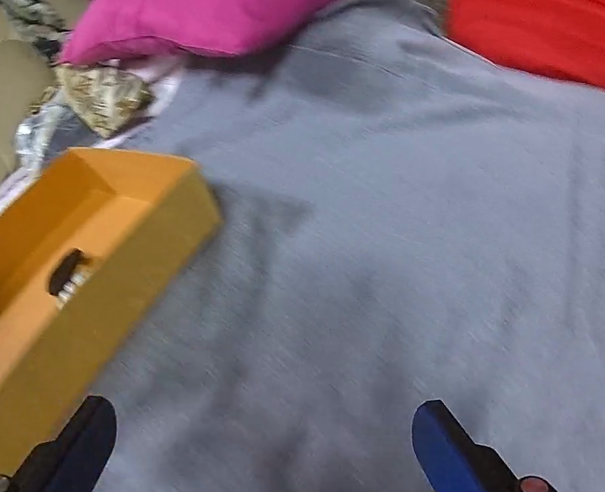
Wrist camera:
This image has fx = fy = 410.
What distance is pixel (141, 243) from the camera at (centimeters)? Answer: 26.0 centimeters
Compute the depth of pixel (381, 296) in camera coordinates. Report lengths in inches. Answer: 10.0 inches
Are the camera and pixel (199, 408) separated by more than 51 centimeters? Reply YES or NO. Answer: NO
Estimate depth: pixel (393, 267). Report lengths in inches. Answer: 10.6 inches
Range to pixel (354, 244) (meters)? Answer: 0.291 meters
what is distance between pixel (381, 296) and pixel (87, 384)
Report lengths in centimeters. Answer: 20.5 centimeters
